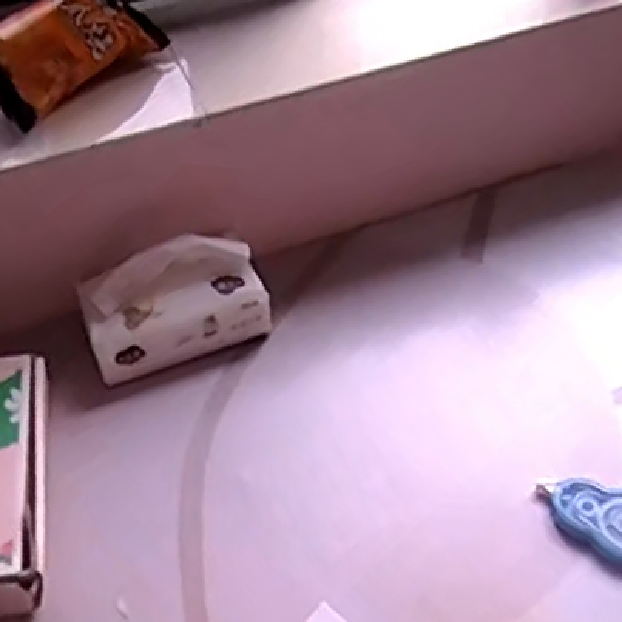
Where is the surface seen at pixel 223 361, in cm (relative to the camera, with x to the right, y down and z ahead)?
(-8.0, 4.6, 81.2)

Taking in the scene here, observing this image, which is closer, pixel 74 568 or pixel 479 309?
pixel 74 568

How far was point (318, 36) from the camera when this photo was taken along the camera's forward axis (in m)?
0.865

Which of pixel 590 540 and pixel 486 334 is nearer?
pixel 590 540

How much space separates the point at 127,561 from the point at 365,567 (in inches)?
7.15

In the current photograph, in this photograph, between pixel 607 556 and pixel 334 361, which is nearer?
pixel 607 556

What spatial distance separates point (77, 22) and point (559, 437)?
0.516 meters

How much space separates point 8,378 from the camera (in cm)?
71.9

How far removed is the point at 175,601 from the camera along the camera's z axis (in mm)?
674

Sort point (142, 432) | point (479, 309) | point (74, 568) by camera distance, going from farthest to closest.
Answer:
point (479, 309) → point (142, 432) → point (74, 568)

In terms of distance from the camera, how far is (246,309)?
2.570ft

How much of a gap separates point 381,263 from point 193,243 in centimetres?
21.2

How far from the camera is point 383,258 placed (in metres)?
0.902

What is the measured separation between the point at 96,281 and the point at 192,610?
0.924 feet

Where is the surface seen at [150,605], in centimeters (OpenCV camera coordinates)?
(-11.9, 21.8, 67.0)

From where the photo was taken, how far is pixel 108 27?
712 mm

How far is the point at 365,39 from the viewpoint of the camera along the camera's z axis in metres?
0.867

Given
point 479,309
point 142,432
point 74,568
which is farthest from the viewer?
point 479,309

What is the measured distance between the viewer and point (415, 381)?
0.781 meters

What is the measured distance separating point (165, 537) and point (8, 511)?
12.7cm

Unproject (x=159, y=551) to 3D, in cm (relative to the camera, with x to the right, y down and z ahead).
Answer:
(-11.8, 18.7, 70.1)

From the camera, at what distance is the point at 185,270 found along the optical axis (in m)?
0.781

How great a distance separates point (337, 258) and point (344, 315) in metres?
0.084
